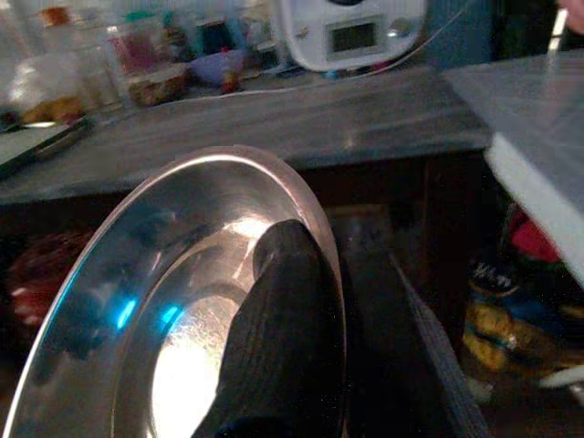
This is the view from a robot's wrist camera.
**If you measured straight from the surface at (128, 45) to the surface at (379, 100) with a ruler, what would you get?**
Roughly 61.6 centimeters in a straight line.

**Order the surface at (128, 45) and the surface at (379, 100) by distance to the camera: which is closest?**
The surface at (379, 100) is in front.

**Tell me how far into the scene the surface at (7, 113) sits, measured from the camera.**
The depth is 79.1 centimeters.

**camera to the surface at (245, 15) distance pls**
The camera is 89.8 centimeters from the surface at (245, 15).

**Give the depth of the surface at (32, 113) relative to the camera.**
It's about 78.1 centimeters away.

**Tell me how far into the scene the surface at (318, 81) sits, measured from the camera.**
I'd say 73.2 centimeters.

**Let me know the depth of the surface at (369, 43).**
Roughly 67.5 centimeters from the viewpoint.

